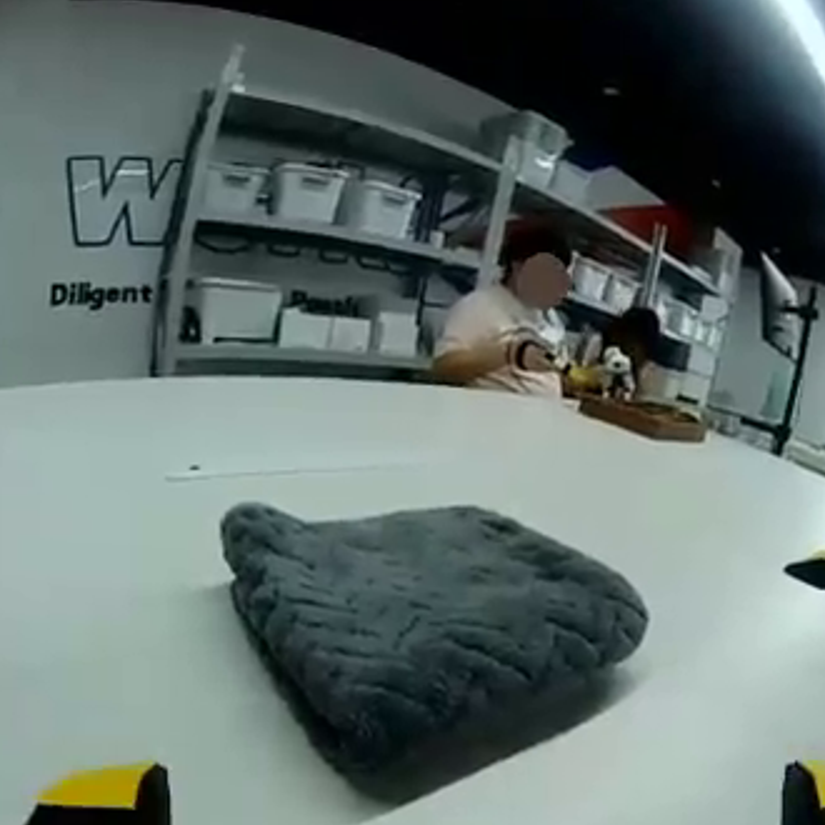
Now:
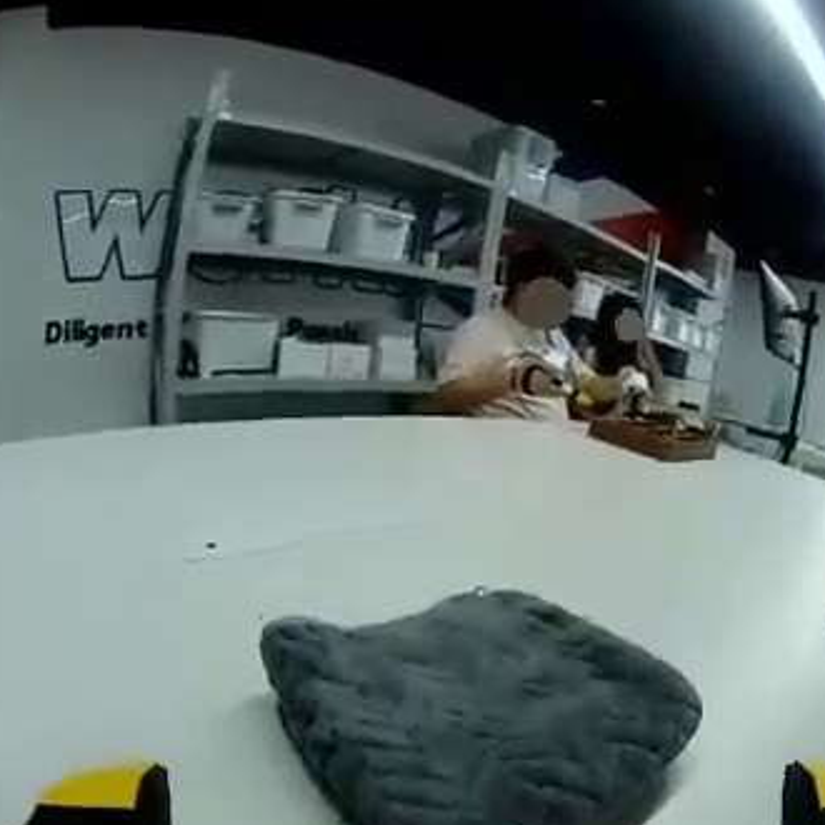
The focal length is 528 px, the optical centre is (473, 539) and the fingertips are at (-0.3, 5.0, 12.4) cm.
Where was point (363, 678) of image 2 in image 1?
[313, 557]
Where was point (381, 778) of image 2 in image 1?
[311, 630]
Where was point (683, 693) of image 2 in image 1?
[625, 595]
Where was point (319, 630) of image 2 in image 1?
[277, 516]
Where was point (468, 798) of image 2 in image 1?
[395, 651]
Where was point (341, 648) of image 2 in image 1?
[296, 534]
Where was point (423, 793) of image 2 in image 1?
[351, 645]
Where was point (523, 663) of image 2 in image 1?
[472, 558]
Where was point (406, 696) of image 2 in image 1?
[351, 573]
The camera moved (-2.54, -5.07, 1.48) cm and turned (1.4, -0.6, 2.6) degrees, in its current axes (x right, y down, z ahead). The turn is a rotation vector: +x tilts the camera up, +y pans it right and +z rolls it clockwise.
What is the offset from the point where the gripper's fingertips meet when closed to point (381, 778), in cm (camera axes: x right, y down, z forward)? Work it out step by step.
Match in image 1: (311, 630)
Lens distortion: too large to triangulate
Depth by eye ~ 19.7 cm
Right of the camera ~ -3.7 cm
Down from the camera ~ 9.7 cm
Offset = (right, down, depth) - fingertips = (-3.7, 9.7, 19.7) - (-0.3, 5.0, 12.4) = (-3.4, 4.7, 7.3) cm
Would the fingertips close on that exact spot? no
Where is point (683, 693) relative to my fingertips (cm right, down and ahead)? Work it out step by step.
Match in image 1: (625, 595)
Lens distortion: too large to triangulate
Depth by eye ~ 26.5 cm
Right of the camera ~ 11.6 cm
Down from the camera ~ 8.5 cm
Offset = (right, down, depth) - fingertips = (11.6, 8.5, 26.5) - (-0.3, 5.0, 12.4) = (11.9, 3.5, 14.1) cm
Would the fingertips close on that exact spot? no
